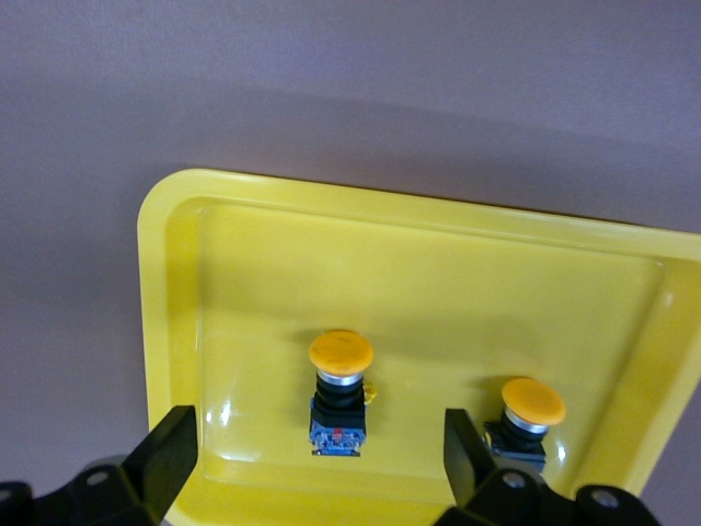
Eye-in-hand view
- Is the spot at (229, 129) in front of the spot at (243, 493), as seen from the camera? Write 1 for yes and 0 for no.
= 1
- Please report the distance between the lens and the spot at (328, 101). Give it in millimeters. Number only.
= 226
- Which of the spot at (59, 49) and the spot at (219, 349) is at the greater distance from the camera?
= spot at (219, 349)
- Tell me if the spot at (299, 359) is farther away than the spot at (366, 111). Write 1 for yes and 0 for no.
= 1
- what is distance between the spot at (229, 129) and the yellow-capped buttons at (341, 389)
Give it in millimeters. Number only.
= 162
